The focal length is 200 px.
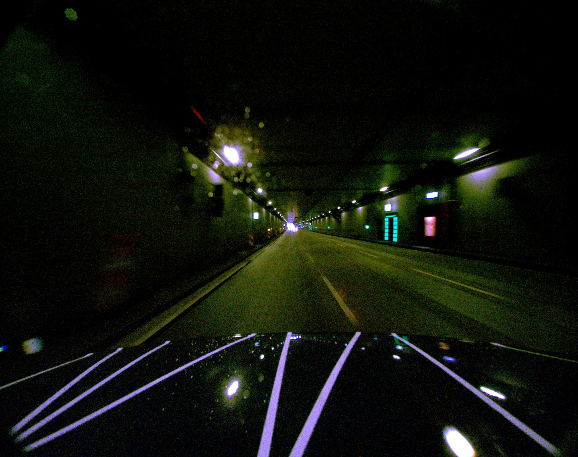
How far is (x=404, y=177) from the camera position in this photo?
1454 centimetres

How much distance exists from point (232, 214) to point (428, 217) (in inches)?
480

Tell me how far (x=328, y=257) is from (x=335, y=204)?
22.7 m

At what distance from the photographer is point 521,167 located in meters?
7.94

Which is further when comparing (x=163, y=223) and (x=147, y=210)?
(x=163, y=223)

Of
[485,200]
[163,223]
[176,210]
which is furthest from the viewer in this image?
[485,200]

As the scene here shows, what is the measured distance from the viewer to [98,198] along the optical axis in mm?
3690

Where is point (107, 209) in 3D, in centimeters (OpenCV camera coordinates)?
(-347, -41, 387)

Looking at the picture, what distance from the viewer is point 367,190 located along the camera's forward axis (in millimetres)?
19866

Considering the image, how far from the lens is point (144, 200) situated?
4.83 meters

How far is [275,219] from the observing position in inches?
1632

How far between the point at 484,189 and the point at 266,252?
12.6 meters

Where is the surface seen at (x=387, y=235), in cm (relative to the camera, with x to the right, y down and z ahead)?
(914, 49, 1910)

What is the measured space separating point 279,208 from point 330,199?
12.7 metres

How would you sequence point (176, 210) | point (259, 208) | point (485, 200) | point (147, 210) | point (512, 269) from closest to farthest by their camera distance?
point (147, 210)
point (176, 210)
point (512, 269)
point (485, 200)
point (259, 208)

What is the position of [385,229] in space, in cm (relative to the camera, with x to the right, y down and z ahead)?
(921, -15, 1962)

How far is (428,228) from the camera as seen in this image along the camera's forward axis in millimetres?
12831

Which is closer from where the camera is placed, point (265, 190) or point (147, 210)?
point (147, 210)

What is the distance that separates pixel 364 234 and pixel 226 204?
19198mm

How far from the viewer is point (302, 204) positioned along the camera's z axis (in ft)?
98.4

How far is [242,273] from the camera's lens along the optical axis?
7939mm

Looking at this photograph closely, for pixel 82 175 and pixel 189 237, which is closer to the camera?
pixel 82 175

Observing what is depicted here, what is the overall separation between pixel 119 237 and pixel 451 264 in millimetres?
10548
